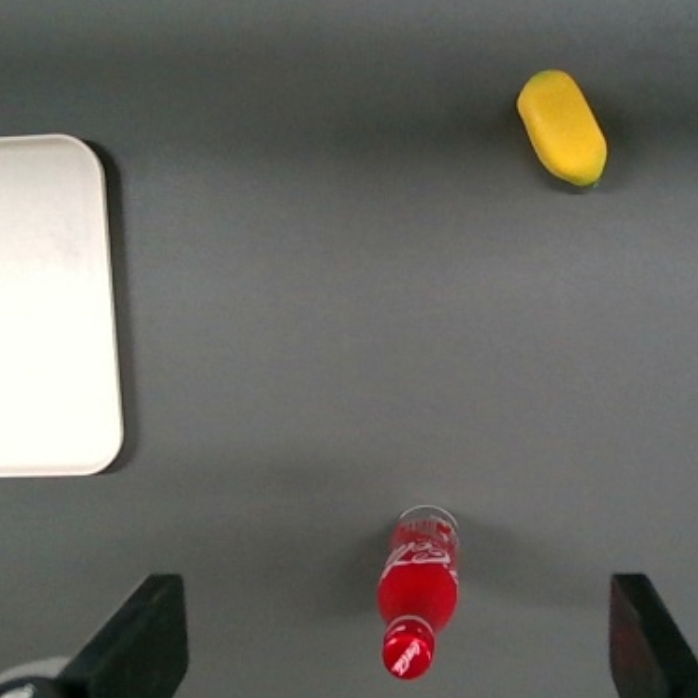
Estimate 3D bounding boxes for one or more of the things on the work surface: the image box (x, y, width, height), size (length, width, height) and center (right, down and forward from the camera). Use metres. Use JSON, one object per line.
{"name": "red soda bottle", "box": [378, 505, 80, 174], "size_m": [0.047, 0.043, 0.186], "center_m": [0.049, 0.148, 0.482]}

